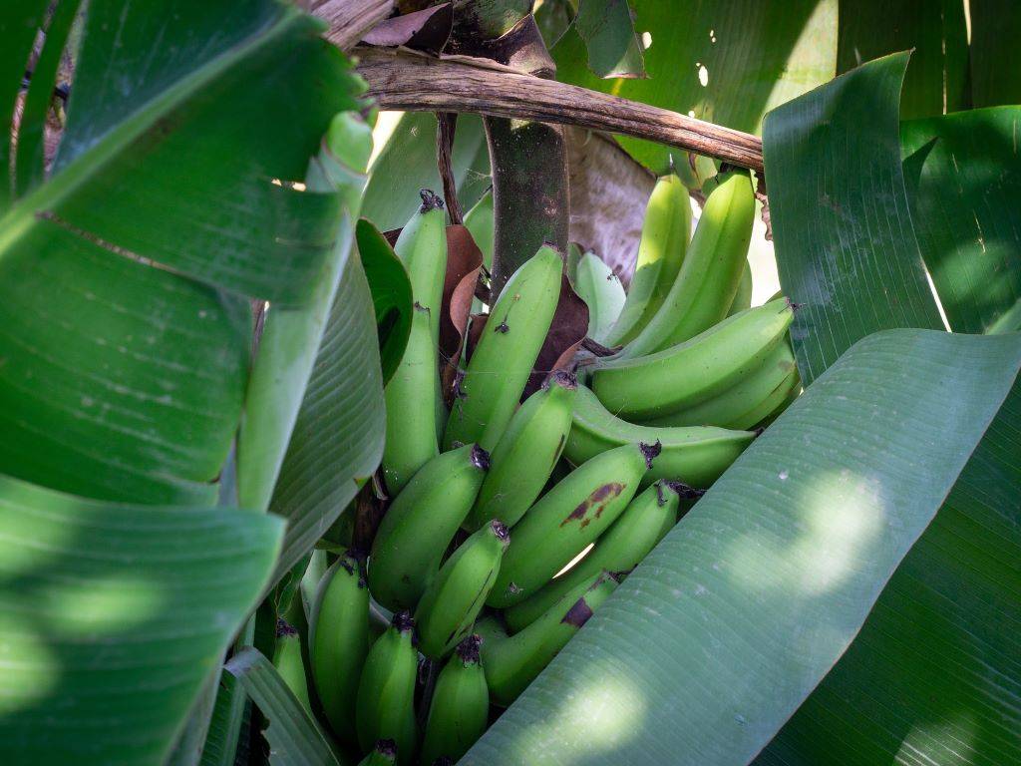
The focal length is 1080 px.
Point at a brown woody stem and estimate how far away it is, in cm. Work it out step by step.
Position in the image: (540, 103)
Endpoints: (359, 67), (761, 146)
Apparent span = √((761 - 359)² + (146 - 67)²) = 410 px
Real span ≈ 28.5 cm
Distance = focal length × real span / apparent span = 1080 × 28.5 / 410 = 75.1 cm
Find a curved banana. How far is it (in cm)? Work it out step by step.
Position in the image: (507, 353)
Endpoints: (464, 443), (551, 247)
Apparent span = √((551 - 464)² + (443 - 247)²) = 214 px
Real span ≈ 15.1 cm
Distance = focal length × real span / apparent span = 1080 × 15.1 / 214 = 76.2 cm
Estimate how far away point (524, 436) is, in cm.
71.1
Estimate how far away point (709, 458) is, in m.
0.767
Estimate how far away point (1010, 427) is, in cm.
69.7
